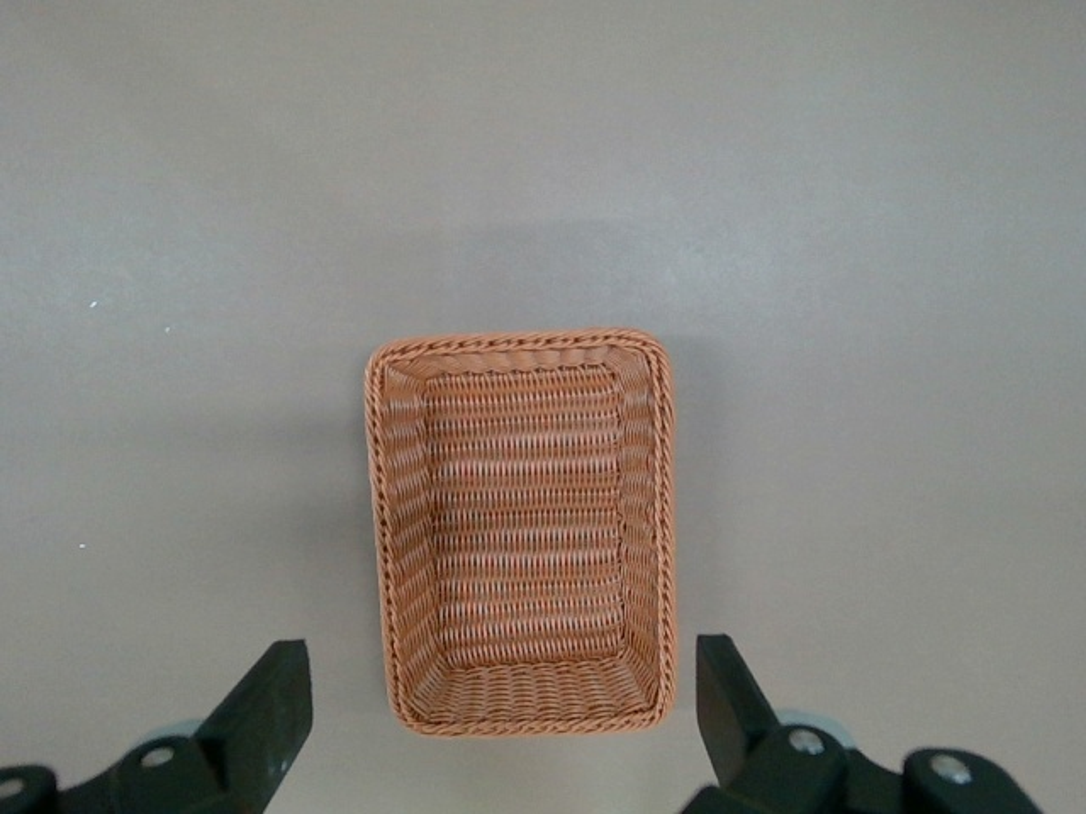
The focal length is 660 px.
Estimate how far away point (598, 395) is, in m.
0.572
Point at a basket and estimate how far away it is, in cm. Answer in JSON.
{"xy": [521, 445], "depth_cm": 58.0}
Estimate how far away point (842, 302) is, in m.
0.560
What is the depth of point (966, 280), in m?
0.553
